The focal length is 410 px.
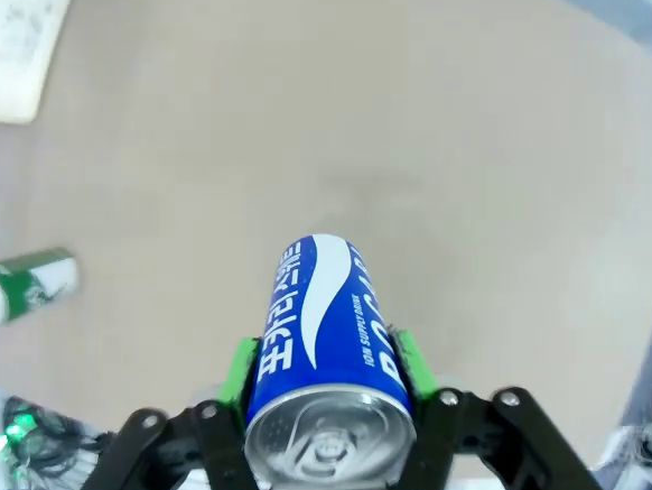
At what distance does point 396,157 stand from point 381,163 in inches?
0.61

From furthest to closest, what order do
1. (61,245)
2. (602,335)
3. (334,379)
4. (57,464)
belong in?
(57,464)
(602,335)
(61,245)
(334,379)

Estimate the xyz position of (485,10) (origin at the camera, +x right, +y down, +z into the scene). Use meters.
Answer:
(0.174, -0.258, 0.368)

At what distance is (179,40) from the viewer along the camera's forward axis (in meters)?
0.350

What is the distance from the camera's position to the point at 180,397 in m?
0.386

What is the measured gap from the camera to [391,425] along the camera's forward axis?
103mm

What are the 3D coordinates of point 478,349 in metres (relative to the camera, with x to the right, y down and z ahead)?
(0.164, 0.112, 0.404)

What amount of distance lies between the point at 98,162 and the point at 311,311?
330 mm

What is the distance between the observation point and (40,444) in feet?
1.572

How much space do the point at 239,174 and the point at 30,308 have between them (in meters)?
0.226

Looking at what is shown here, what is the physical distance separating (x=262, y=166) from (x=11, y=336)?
14.19 inches

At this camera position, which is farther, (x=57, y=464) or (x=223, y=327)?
(x=57, y=464)

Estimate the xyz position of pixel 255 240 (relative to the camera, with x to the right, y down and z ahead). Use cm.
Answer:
(-6.6, -0.4, 37.6)

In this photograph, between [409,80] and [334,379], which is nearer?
[334,379]

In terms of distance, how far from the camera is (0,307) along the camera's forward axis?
0.234 metres

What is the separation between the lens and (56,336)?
370 mm

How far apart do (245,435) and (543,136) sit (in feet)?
1.382

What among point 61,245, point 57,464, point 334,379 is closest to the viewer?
point 334,379

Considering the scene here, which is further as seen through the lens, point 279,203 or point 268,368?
point 279,203

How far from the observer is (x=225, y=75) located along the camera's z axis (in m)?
0.357

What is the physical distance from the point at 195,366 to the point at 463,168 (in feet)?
1.098

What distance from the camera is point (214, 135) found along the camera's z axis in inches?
14.28

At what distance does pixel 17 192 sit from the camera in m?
0.351
